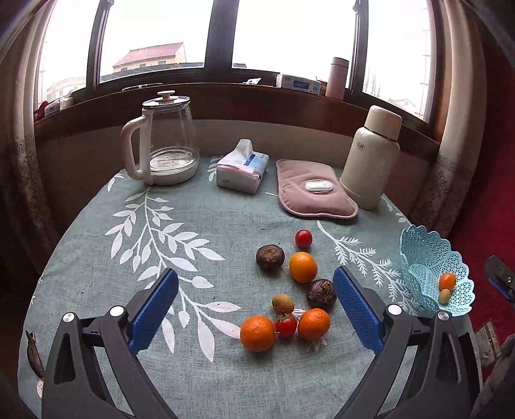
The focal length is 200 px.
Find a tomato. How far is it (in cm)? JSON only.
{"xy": [285, 325], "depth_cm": 18.6}
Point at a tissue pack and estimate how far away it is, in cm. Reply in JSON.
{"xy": [240, 170], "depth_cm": 40.4}
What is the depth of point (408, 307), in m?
0.219
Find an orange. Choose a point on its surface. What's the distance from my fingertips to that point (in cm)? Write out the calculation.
Where the fingertips would meet: pixel (255, 264), depth ~ 13.1 cm
Orange: pixel (303, 267), depth ~ 24.9 cm
Ahead = object depth - fingertip depth = 24.9 - 13.1 = 11.8 cm
Right of the fingertips ~ 6.3 cm
Down from the fingertips ~ 3.6 cm
Straight-line distance = sqrt(ahead**2 + right**2 + down**2) = sqrt(11.8**2 + 6.3**2 + 3.6**2) = 13.9 cm
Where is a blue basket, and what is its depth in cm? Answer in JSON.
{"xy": [421, 258], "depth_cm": 30.0}
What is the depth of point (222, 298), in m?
0.228
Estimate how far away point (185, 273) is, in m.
0.248
